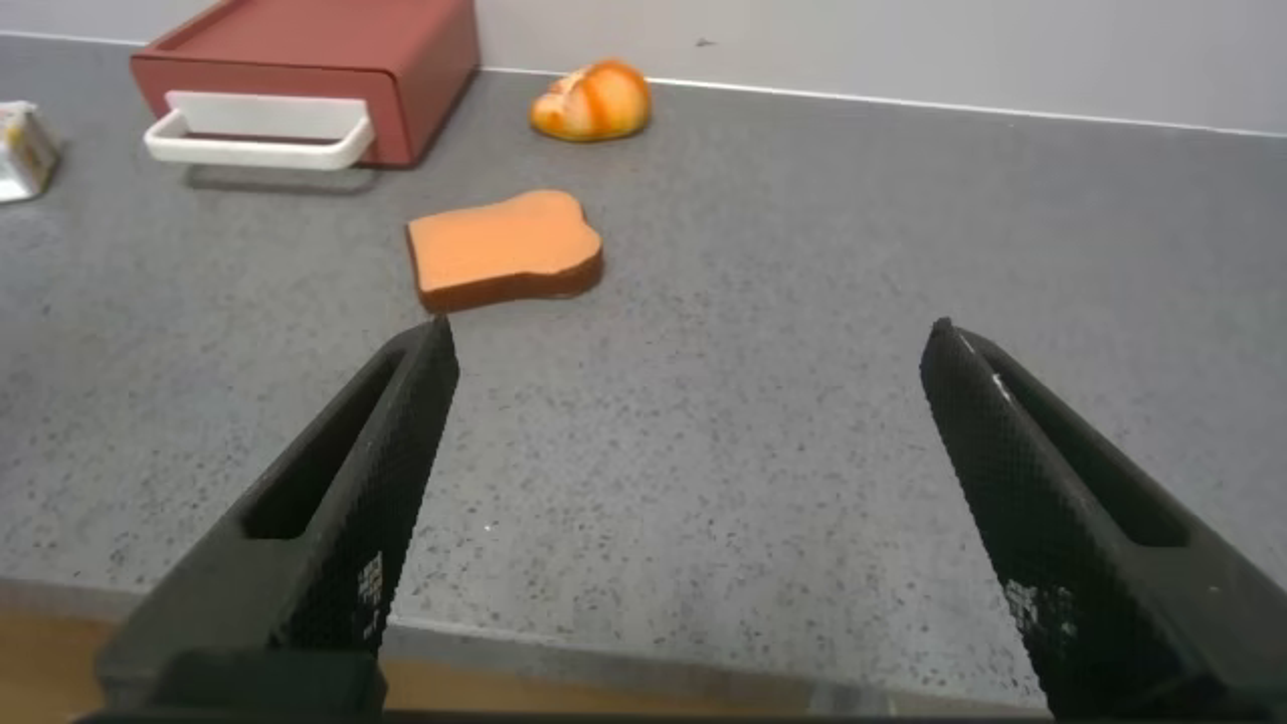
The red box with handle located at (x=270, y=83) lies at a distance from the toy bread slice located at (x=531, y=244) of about 24.2 cm.
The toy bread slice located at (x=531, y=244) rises 2.4 cm from the work surface.
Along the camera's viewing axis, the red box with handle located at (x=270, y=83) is 46.7 cm out.
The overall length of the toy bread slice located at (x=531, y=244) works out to 11.4 cm.
